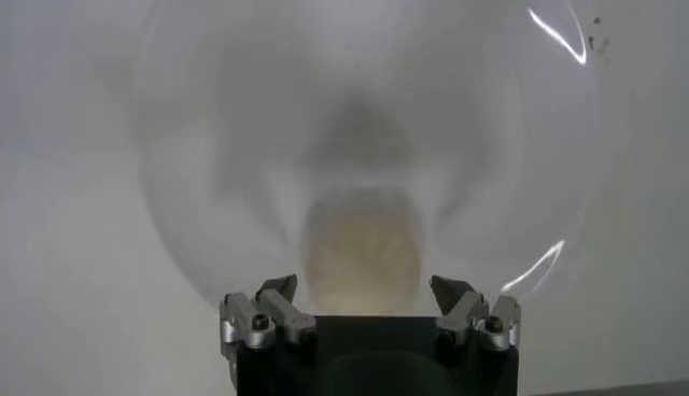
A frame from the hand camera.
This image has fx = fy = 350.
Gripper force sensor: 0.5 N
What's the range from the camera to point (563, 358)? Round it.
It's roughly 30 cm from the lens.
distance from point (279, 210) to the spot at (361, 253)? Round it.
roughly 7 cm
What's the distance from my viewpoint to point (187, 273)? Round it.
Depth: 25 cm.
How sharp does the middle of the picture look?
Soft and blurry
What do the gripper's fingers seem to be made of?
Metal, with darker tips
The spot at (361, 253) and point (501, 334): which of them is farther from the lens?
The spot at (361, 253), by depth.
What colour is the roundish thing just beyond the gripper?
It is a pale beige or cream colour.
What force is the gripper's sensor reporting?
The gripper's force sensor reads 0.5 N.
